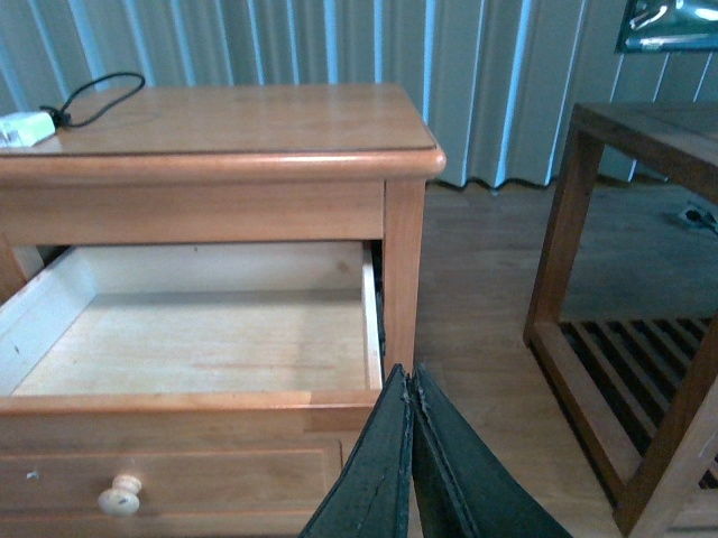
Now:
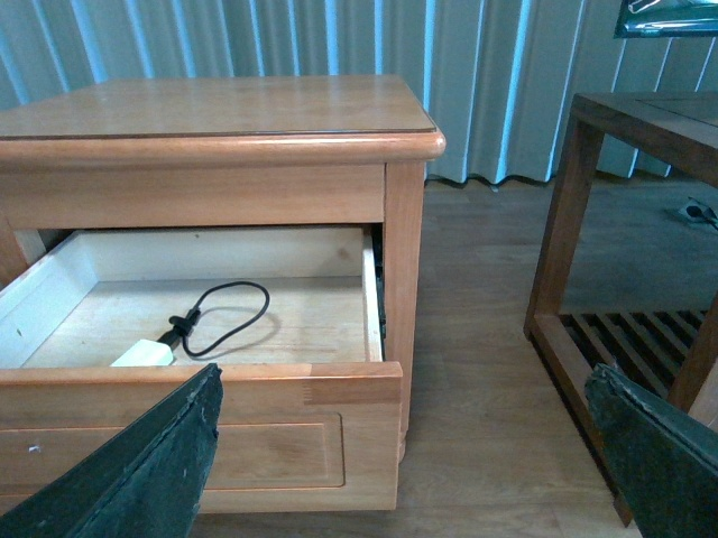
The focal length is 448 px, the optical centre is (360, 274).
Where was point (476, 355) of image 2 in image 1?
[475, 363]
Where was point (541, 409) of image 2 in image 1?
[540, 418]
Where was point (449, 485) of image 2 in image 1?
hidden
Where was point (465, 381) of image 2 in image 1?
[464, 390]
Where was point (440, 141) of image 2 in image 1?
[440, 159]
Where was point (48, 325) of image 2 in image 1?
[47, 341]
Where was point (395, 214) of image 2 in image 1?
[395, 231]
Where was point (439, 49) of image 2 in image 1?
[438, 53]
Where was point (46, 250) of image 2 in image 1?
[44, 264]
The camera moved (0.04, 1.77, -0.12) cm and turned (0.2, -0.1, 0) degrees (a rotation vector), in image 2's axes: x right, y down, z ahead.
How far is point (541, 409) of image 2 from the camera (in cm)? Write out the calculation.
In image 1: (540, 418)
Lens distortion: small
Without the rotation = (540, 418) rotated by (-0.2, 0.1, 0) degrees = (541, 420)
Disparity in y = 420 - 409 = 11 px
Pixels from centre = 420 - 274 = 146 px
Depth = (focal length × move down - pixels from centre × move ahead) / disparity = (448 × 1.77 - 146 × (-0.12)) / 11 = (792.96 - (-17.52)) / 11 = 810.48 / 11 = 73.7 cm
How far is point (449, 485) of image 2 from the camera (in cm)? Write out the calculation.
In image 1: hidden, so can't triangulate
Depth ≈ 63.6 cm
